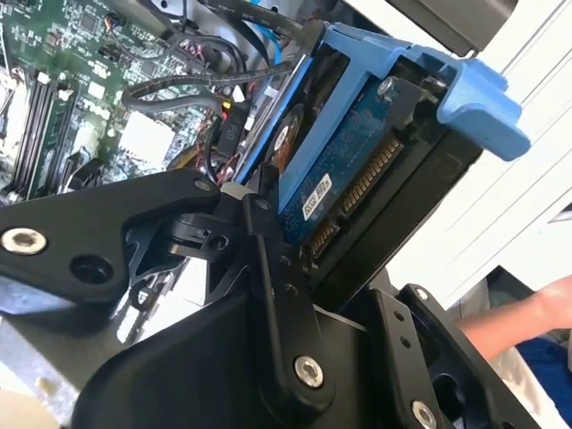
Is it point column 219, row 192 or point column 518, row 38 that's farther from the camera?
In terms of distance to the camera, between point column 219, row 192 and point column 518, row 38 the larger belongs to point column 518, row 38.
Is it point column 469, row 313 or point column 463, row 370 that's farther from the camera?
In terms of distance to the camera, between point column 469, row 313 and point column 463, row 370 the larger belongs to point column 469, row 313.
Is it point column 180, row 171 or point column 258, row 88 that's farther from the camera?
In terms of distance to the camera, between point column 180, row 171 and point column 258, row 88 the larger belongs to point column 258, row 88.
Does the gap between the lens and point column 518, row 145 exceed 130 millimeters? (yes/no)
no
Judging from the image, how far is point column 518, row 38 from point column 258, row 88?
Measured point to point, point column 518, row 38 and point column 258, row 88 are 246 millimeters apart.
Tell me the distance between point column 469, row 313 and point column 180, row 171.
The straight-line distance between point column 469, row 313 and point column 180, row 171 is 715 millimeters.
